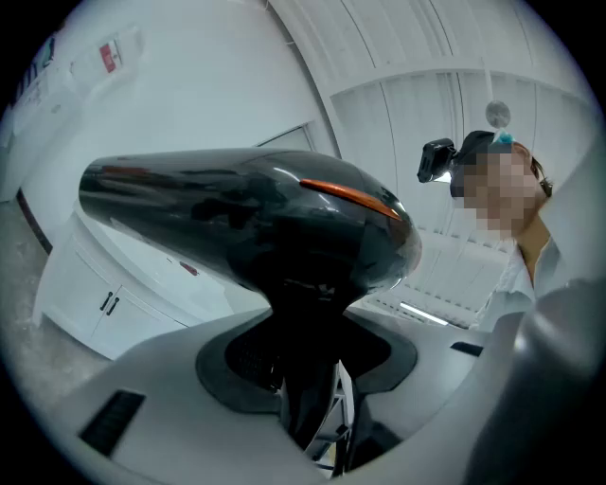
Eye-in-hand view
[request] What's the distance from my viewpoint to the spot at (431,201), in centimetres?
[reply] 138.0 cm
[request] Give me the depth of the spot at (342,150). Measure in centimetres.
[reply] 157.3 cm
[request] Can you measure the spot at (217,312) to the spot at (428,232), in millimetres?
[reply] 2697 mm
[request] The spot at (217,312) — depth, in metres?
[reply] 1.004 m
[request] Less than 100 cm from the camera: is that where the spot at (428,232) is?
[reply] No
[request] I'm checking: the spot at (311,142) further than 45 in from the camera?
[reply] Yes
